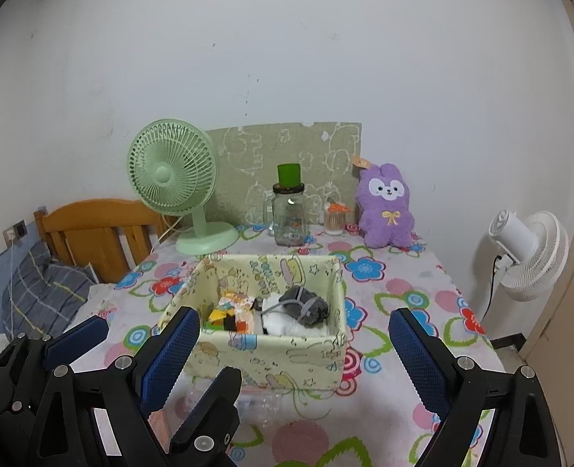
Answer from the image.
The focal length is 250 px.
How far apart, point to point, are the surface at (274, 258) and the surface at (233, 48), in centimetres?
Looks like 58.0 centimetres.
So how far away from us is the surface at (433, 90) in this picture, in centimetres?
I'd estimate 51.5 centimetres.
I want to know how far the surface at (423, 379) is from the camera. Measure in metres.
I'd estimate 0.070 metres.
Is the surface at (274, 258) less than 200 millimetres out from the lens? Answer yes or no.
no
